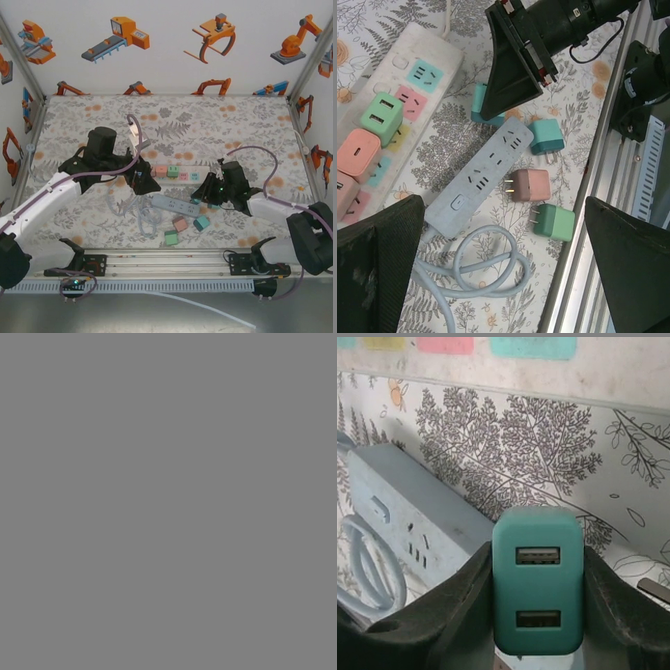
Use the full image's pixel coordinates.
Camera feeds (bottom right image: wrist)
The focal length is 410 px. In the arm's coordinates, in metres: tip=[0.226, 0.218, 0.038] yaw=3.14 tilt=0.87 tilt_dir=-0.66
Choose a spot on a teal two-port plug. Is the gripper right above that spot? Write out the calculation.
Teal two-port plug: at (537, 580)
Where the gripper would land: (583, 530)
Gap right in the image ~ 0.023 m, ignoring height (the point only appears left of the landing spot because of the viewpoint)
Gap up in the image ~ 0.010 m, ignoring height (the point only appears below the landing spot because of the viewpoint)
Image right, in the arm's axes = (cos(yaw), sin(yaw)) = (cos(3.14), sin(3.14)) = (-1.000, 0.002)
Image up, in the arm's axes = (-sin(yaw), cos(yaw)) = (-0.002, -1.000)
Move = gap right * image right + gap up * image up = 0.023 * (-1.000, 0.002) + 0.010 * (-0.002, -1.000) = (-0.023, -0.010) m
New position = tip + move = (0.226, 0.218) + (-0.023, -0.010) = (0.203, 0.208) m
Distance to move = sqrt((-0.023)**2 + (-0.010)**2) = 0.025 m
Lined up (within 0.02 m)? 0.025 >= 0.02, so no
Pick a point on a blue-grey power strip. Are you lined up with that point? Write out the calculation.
Blue-grey power strip: at (417, 513)
Where the gripper would land: (583, 530)
Gap right in the image ~ -0.079 m
Gap up in the image ~ -0.006 m, ignoring height (the point only appears above the landing spot because of the viewpoint)
Image right, in the arm's axes = (cos(yaw), sin(yaw)) = (cos(3.14), sin(3.14)) = (-1.000, 0.002)
Image up, in the arm's axes = (-sin(yaw), cos(yaw)) = (-0.002, -1.000)
Move = gap right * image right + gap up * image up = -0.079 * (-1.000, 0.002) + (-0.006) * (-0.002, -1.000) = (0.079, 0.006) m
New position = tip + move = (0.226, 0.218) + (0.079, 0.006) = (0.305, 0.224) m
Distance to move = sqrt(0.079**2 + 0.006**2) = 0.079 m
Lined up (within 0.02 m)? 0.079 >= 0.02, so no
